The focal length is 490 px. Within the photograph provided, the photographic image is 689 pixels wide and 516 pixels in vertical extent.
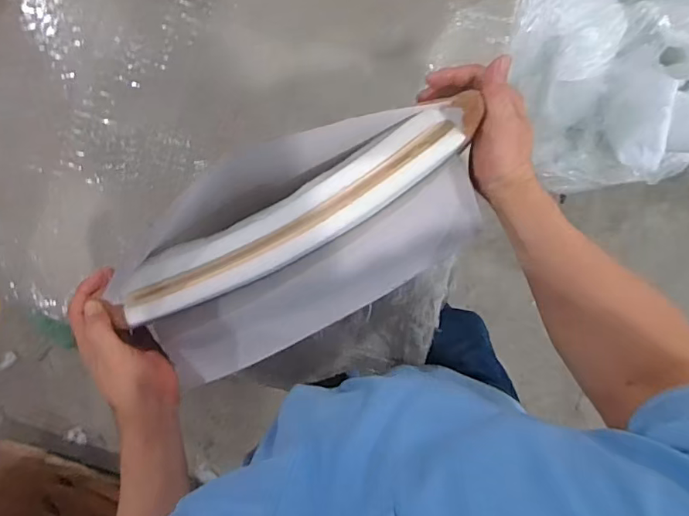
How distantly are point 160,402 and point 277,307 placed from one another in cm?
14.7

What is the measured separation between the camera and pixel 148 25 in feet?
2.256

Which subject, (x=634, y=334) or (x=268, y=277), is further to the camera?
(x=268, y=277)

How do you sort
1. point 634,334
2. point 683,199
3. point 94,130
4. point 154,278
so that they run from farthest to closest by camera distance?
point 683,199
point 94,130
point 154,278
point 634,334

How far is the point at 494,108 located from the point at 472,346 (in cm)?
34.0

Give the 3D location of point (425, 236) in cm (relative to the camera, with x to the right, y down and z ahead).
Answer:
(8.3, -2.3, 52.5)

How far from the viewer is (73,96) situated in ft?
2.214

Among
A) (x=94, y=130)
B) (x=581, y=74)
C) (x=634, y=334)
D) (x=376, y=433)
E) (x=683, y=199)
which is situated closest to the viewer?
(x=376, y=433)

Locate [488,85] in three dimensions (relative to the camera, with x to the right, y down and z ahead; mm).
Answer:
(132, -160, 466)

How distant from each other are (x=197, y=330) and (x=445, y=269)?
1.106 ft

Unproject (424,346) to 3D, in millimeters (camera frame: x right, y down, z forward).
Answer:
(104, 116, 668)

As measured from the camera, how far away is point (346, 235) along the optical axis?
0.511 metres

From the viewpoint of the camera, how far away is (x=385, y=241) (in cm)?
52.1

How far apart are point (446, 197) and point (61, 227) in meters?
0.525

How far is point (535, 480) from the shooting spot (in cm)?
27.5

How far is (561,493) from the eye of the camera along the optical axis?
26.4 cm

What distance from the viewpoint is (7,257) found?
2.159 ft

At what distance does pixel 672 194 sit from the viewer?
1389mm

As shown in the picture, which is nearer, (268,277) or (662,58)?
(268,277)

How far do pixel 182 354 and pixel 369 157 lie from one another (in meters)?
0.280

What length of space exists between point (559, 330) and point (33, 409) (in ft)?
4.910

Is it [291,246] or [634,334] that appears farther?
[291,246]

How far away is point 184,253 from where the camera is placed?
0.479 meters
